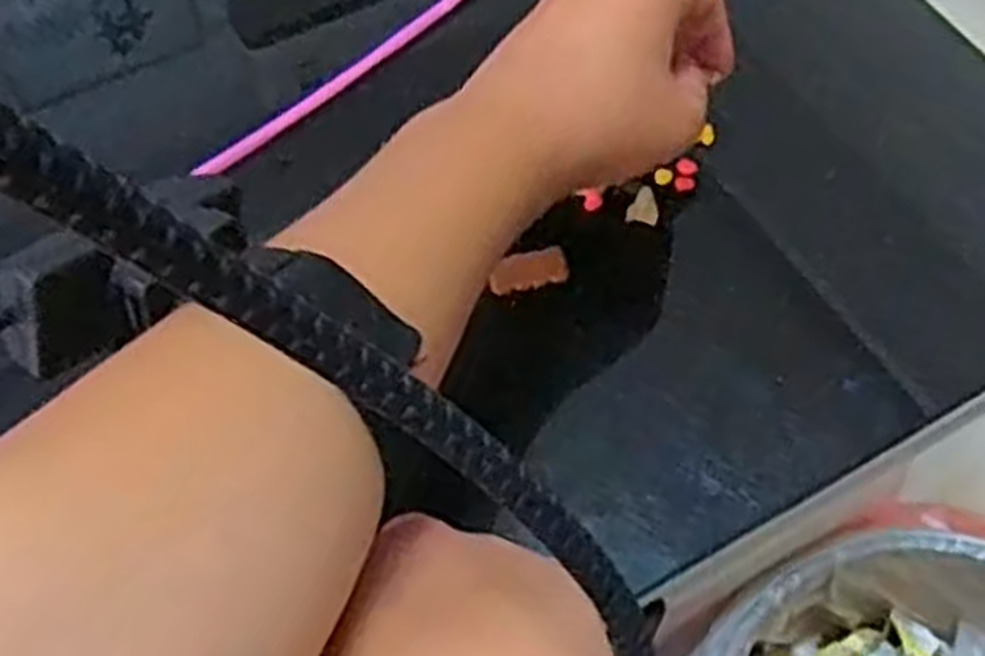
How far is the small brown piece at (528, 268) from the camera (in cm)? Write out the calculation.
Opposite edges: (487, 280), (567, 264)
Physical size ≈ 3.3 cm
Size in pixels = √((567 - 487)² + (280 - 264)²) = 82 px
Focal length ≈ 1080 px
Distance = focal length · physical size / size in pixels = 1080 · 3.3 / 82 = 43.5 cm
